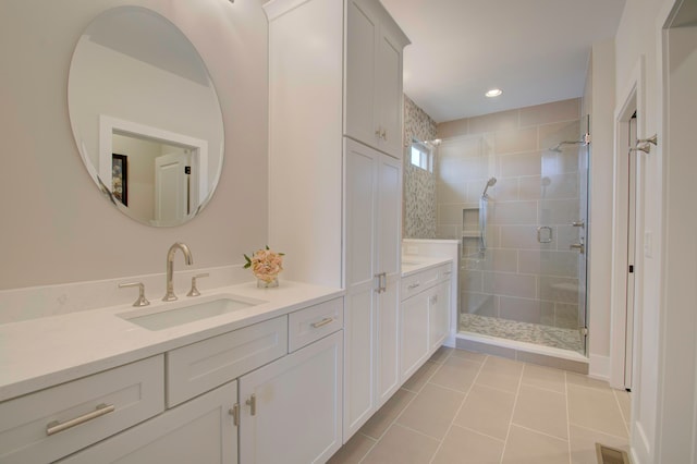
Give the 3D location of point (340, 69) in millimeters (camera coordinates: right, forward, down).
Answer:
(-41, 1466, -808)

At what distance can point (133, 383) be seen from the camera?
2.43 feet

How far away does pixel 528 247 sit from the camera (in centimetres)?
358

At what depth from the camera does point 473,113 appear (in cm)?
380

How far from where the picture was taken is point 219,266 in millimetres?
1525

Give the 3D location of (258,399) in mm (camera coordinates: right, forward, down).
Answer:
(-323, 1062, 601)

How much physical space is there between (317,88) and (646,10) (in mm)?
1711

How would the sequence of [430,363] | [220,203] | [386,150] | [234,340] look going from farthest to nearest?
[430,363] > [386,150] > [220,203] > [234,340]

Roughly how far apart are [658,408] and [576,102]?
3.36 m

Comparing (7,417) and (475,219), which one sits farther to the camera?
(475,219)

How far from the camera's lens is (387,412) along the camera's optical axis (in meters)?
1.95

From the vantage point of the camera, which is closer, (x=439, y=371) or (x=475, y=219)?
(x=439, y=371)

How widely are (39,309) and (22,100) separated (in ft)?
2.27

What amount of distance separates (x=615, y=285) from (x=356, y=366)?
82.3 inches

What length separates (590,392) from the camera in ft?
7.20

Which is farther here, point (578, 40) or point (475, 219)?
point (475, 219)

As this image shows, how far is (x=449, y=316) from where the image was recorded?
9.75 ft

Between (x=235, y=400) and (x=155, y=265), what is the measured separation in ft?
2.27

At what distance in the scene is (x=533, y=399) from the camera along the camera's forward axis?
2100 mm

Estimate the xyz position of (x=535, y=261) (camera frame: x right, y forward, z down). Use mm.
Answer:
(2242, 3547, 360)

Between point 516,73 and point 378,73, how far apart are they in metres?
1.91

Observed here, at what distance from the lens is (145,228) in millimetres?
1259

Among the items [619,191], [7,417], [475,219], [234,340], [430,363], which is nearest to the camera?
[7,417]
